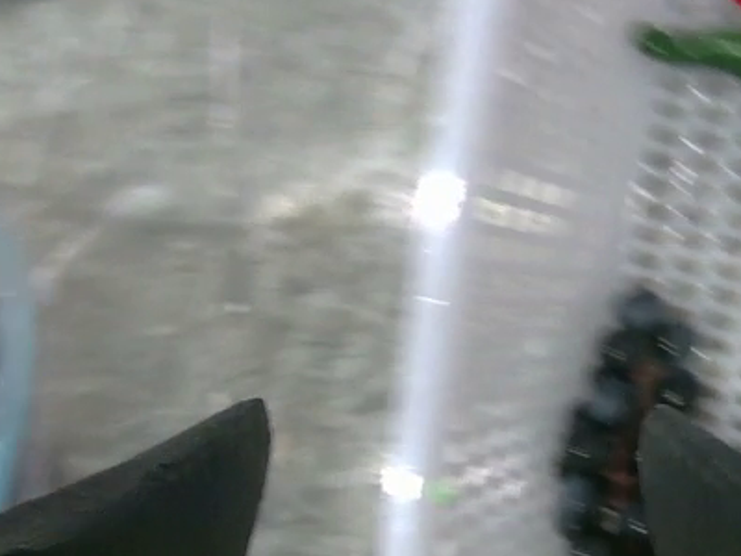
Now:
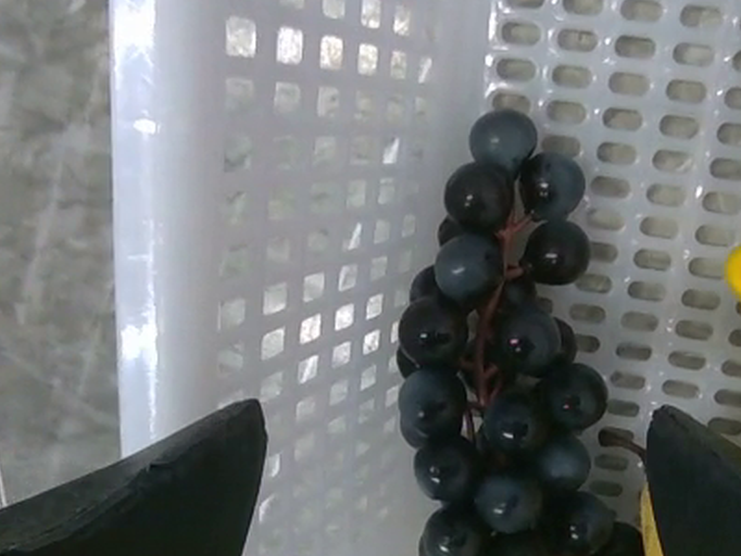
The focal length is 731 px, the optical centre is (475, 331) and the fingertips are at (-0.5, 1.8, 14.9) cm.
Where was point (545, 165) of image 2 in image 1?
[669, 329]
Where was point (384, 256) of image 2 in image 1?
[549, 391]
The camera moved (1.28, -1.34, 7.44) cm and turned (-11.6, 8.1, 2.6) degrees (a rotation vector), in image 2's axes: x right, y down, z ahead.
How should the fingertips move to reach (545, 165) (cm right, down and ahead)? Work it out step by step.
In image 1: (669, 329)
Lens distortion: small
Without the rotation = (669, 329) rotated by (11.6, -8.1, -2.6) degrees = (561, 174)
Disparity in x = 561 - 545 = 16 px
Pixels from centre = 561 - 475 = 86 px
Depth = (focal length · move right - pixels from centre · move ahead) / disparity = (731 · 1.28 - 86 · 7.44) / 16 = (935.68 - 639.84) / 16 = 295.84 / 16 = 18.5 cm
Right of the camera = (x - centre x) · depth / focal length = (545 - 475) · 18.5 / 731 = 1.8 cm
Down from the camera = (y - centre y) · depth / focal length = (165 - 331) · 18.5 / 731 = -4.2 cm
From the fingertips = (right, down, depth) - fingertips = (1.8, -4.2, 18.5) - (-0.5, 1.8, 14.9) = (2.3, -6.0, 3.6) cm
Is that point where the fingertips would close? no
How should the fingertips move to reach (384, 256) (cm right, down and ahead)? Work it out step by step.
In image 1: (549, 391)
Lens distortion: small
Without the rotation = (549, 391) rotated by (11.6, -8.1, -2.6) degrees = (444, 241)
Disparity in x = 444 - 384 = 60 px
Pixels from centre = 444 - 475 = -31 px
Depth = (focal length · move right - pixels from centre · move ahead) / disparity = (731 · 1.28 - (-31) · 7.44) / 60 = (935.68 - (-230.64)) / 60 = 1166.32 / 60 = 19.4 cm
Right of the camera = (x - centre x) · depth / focal length = (384 - 475) · 19.4 / 731 = -2.4 cm
Down from the camera = (y - centre y) · depth / focal length = (256 - 331) · 19.4 / 731 = -2.0 cm
From the fingertips = (right, down, depth) - fingertips = (-2.4, -2.0, 19.4) - (-0.5, 1.8, 14.9) = (-1.9, -3.8, 4.5) cm
Is that point where the fingertips would close? no
